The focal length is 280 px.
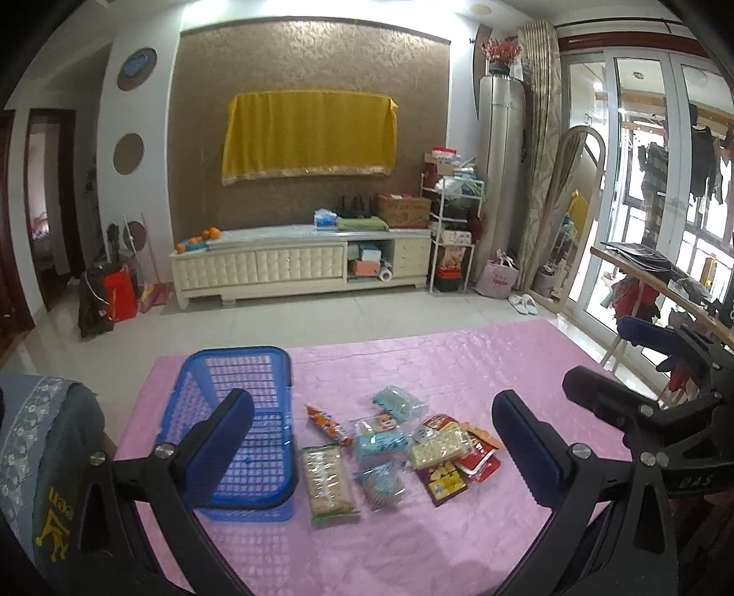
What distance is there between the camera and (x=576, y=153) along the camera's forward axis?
147.3cm

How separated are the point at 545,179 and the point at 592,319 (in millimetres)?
1040

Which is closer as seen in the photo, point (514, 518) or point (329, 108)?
point (514, 518)

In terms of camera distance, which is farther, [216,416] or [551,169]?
[551,169]

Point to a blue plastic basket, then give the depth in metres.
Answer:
(268,446), 0.365 metres

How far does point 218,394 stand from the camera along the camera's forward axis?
38.8 cm

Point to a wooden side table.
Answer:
(665, 284)

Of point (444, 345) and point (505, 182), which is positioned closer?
point (444, 345)

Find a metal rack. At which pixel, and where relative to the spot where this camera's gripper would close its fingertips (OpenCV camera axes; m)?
(434,260), offset (0.420, -0.350, 1.669)

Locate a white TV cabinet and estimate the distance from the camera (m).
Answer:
(298, 265), 1.586 m

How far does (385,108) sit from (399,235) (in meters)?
0.871

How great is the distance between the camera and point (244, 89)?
4.002 ft

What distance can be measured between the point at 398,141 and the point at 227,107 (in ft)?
3.839

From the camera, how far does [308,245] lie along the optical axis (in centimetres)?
154.6

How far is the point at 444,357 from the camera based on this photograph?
0.596 m

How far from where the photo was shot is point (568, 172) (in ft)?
5.230

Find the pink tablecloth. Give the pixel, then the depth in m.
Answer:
(459, 358), 0.596 m

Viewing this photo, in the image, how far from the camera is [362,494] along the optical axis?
0.312m

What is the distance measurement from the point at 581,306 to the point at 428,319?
1.169 m

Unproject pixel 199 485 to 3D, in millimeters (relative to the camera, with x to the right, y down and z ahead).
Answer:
(-52, 54, 61)

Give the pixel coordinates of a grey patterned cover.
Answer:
[41,439]

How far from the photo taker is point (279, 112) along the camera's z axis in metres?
1.329

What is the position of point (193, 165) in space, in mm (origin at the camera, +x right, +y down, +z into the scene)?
(-1132, -916, 1371)
